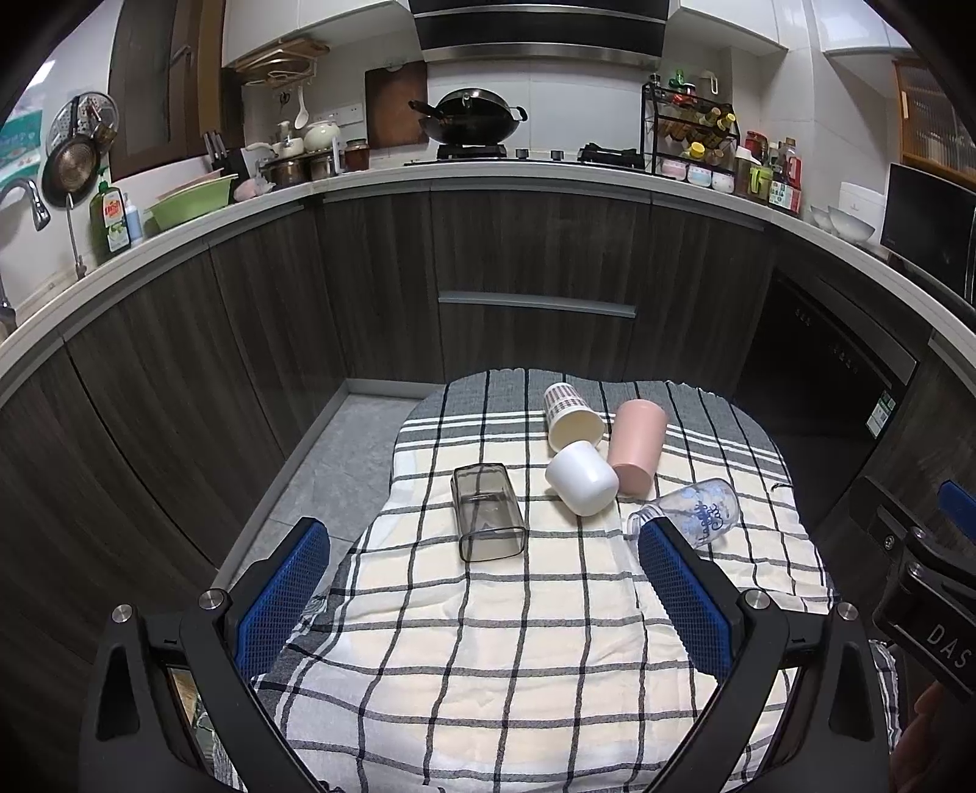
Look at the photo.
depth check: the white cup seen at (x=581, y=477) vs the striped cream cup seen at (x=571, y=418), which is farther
That would be the striped cream cup.
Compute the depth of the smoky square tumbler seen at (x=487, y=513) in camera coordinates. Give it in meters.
Maybe 0.42m.
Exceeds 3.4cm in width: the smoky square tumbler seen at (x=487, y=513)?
Yes.
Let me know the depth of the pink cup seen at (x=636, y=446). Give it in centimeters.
I'd estimate 42cm.
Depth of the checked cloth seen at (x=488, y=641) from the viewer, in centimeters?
The checked cloth seen at (x=488, y=641) sits about 30cm away.
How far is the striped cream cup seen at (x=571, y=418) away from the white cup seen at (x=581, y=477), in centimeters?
~9cm
